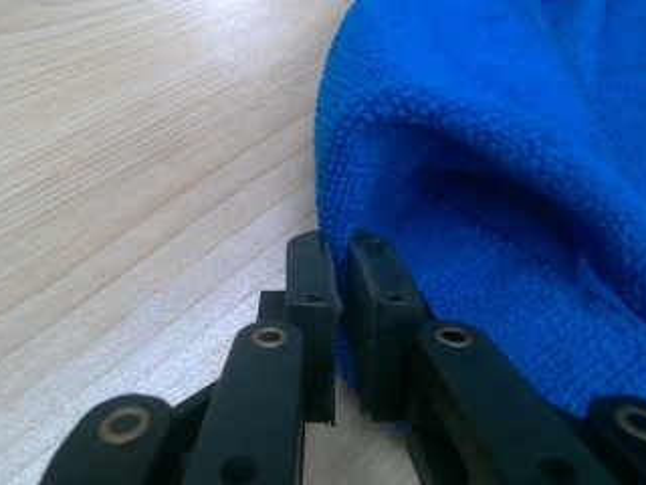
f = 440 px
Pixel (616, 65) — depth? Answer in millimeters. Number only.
158

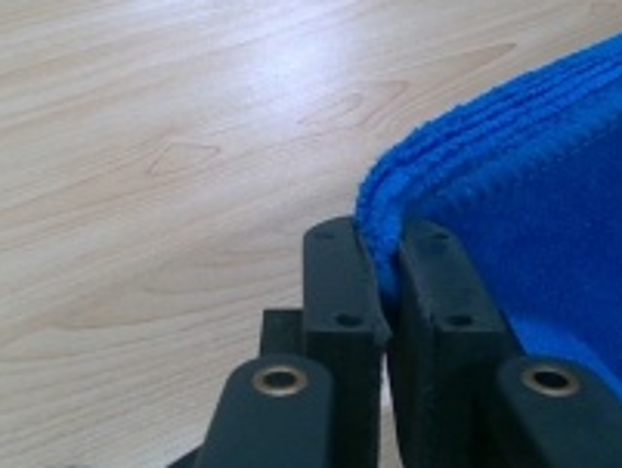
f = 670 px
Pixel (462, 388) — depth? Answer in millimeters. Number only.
78

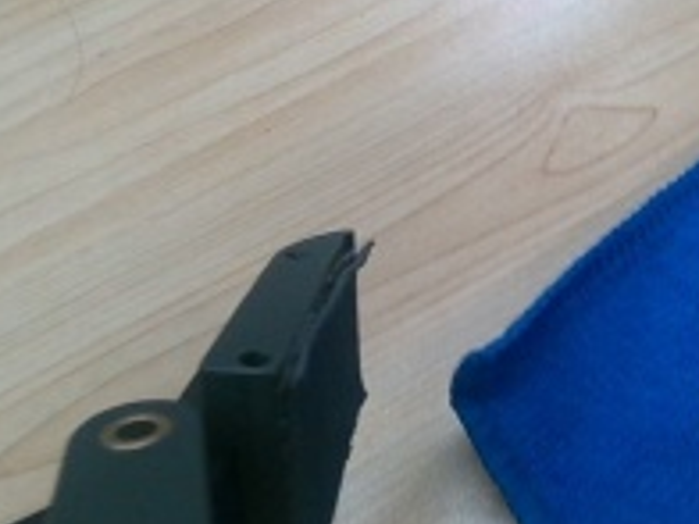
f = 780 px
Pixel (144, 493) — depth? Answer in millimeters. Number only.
64

